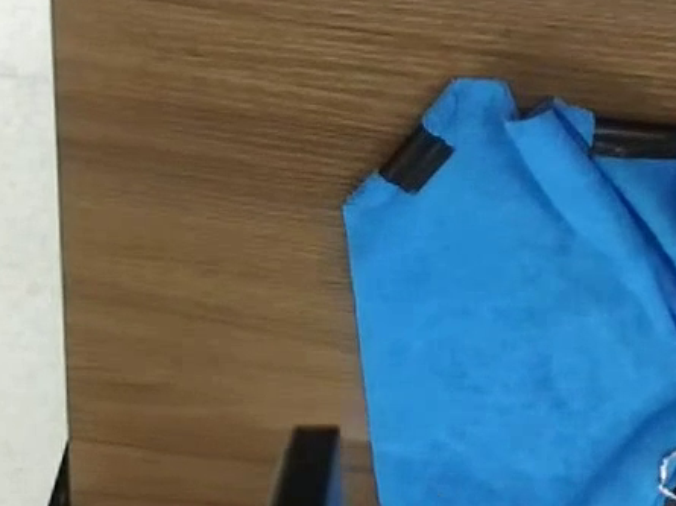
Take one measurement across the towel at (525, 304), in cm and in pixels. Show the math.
Actual size ≈ 21.8 cm
Opposite edges: (390, 167), (669, 451)
Size in pixels = sqrt((669 - 390)^2 + (451 - 167)^2) = 398 px
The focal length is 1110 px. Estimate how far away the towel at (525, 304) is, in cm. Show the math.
Depth = focal length * actual size / size in pixels = 1110 * 21.8 / 398 = 60.8 cm
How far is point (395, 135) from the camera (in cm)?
55.1
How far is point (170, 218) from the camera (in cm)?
58.1
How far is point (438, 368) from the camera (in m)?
0.60
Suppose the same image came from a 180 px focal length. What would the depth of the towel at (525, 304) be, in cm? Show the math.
Depth = focal length * actual size / size in pixels = 180 * 21.8 / 398 = 9.9 cm
